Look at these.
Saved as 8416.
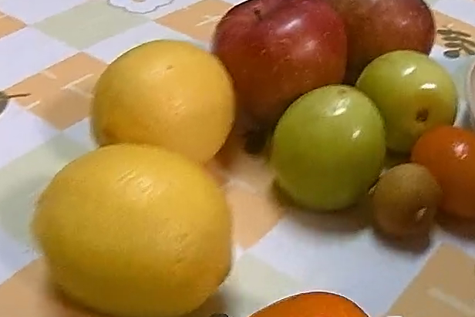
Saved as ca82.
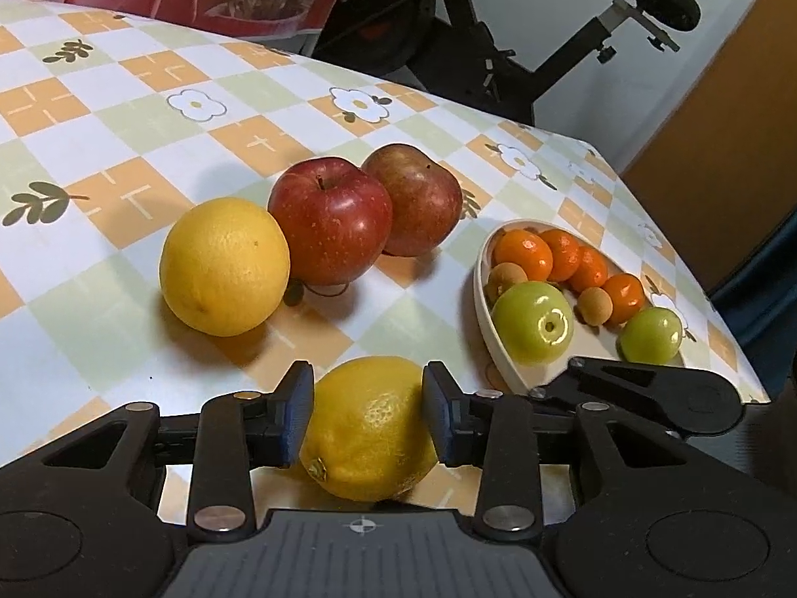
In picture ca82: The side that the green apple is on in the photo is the right.
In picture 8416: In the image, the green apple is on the right.
